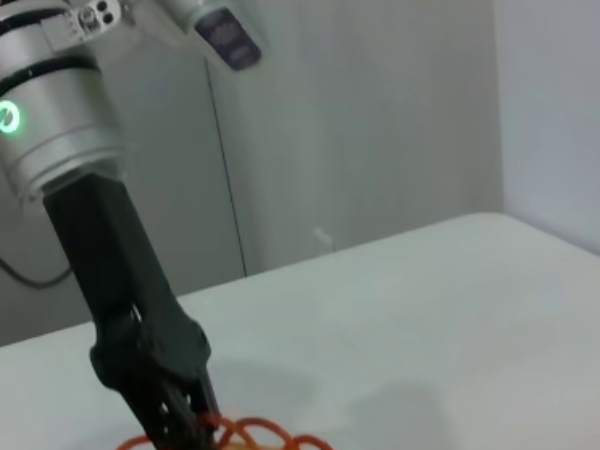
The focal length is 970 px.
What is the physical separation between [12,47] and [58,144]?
4.3cm

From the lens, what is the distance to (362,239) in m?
1.421

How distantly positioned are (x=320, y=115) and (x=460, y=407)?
897mm

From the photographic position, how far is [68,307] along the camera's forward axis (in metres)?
1.895

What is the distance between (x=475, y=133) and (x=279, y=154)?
2.013 ft

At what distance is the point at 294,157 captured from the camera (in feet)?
5.180

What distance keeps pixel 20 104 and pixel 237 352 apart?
0.326m

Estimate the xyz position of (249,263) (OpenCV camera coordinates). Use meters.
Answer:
(-0.103, 0.078, 1.975)

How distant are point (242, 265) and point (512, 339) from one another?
1.368 metres

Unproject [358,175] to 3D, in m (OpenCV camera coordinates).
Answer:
(0.081, -0.069, 1.370)

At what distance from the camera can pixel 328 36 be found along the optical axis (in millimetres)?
1338

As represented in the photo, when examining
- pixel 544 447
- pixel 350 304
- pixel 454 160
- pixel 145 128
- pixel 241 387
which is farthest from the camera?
pixel 145 128

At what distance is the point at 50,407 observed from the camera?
2.081ft

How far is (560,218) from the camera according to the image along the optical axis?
780 millimetres

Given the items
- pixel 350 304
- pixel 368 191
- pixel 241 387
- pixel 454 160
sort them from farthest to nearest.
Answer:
pixel 368 191
pixel 454 160
pixel 350 304
pixel 241 387

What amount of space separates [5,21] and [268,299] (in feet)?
1.314

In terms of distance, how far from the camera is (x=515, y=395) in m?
0.585

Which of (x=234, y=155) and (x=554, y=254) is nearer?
(x=554, y=254)

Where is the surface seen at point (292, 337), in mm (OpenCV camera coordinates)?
(-5, 80, 688)

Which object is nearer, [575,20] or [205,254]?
[575,20]

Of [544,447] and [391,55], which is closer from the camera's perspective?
[544,447]

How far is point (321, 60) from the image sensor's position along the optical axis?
1.375m

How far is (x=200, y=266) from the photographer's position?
6.461 feet
